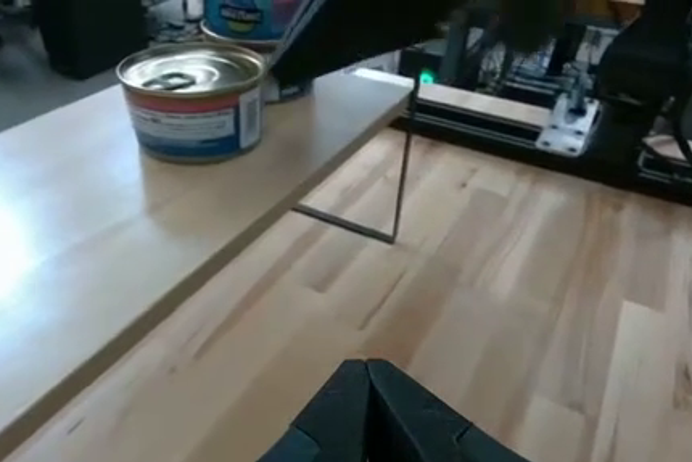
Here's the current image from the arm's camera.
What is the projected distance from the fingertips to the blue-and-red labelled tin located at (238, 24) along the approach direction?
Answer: About 272 millimetres
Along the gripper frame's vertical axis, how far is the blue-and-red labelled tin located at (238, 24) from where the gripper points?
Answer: Up by 104 millimetres
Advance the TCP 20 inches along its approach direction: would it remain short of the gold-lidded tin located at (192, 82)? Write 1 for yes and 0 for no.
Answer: 0
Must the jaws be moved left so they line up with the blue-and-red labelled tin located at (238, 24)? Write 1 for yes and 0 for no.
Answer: 1
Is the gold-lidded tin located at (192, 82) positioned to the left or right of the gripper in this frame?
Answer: Left
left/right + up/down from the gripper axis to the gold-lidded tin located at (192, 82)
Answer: Left by 83 millimetres; up by 67 millimetres
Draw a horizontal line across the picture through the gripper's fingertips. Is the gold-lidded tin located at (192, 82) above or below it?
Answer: Above
